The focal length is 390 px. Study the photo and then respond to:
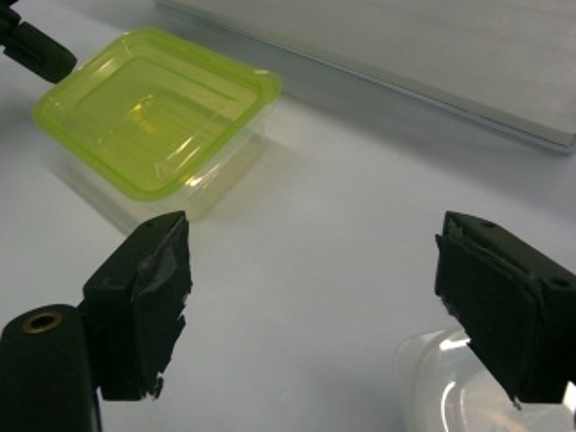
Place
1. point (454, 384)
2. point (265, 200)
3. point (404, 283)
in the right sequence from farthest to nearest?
point (265, 200) → point (404, 283) → point (454, 384)

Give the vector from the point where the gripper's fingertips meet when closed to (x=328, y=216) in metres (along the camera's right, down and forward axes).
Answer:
(0.018, -0.006, 0.125)

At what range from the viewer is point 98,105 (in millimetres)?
269

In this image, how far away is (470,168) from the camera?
23.7 cm

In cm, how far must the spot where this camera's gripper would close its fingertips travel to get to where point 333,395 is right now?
10.9

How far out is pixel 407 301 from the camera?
0.203 m

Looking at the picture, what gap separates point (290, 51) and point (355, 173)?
135 mm

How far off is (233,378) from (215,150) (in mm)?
121

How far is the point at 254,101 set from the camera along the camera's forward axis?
23.1 cm

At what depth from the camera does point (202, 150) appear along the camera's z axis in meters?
0.218

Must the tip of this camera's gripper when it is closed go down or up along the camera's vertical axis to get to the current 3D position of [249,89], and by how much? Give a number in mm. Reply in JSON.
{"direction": "up", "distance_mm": 84}

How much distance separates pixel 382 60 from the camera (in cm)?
28.1

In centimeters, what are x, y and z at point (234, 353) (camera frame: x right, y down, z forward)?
(-2.8, 7.2, 20.4)

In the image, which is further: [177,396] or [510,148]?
[510,148]

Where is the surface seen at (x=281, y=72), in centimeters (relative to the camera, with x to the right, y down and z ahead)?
(-0.5, -11.4, 31.2)

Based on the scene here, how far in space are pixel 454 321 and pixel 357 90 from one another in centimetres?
17.4

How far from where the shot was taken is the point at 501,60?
0.261 meters

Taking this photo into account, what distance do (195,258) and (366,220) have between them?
0.105 metres

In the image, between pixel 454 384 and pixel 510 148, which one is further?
pixel 510 148

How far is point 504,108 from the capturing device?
0.240m

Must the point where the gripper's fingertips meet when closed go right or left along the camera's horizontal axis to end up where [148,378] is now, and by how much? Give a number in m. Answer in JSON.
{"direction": "left", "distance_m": 0.033}

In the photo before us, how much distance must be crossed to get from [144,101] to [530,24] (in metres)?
0.271

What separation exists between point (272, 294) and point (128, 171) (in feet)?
0.350

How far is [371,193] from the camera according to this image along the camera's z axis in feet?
0.789

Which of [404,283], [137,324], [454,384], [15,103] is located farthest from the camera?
[15,103]

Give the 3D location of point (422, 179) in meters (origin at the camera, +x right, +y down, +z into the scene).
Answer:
(0.081, -0.022, 0.239)

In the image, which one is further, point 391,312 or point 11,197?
point 11,197
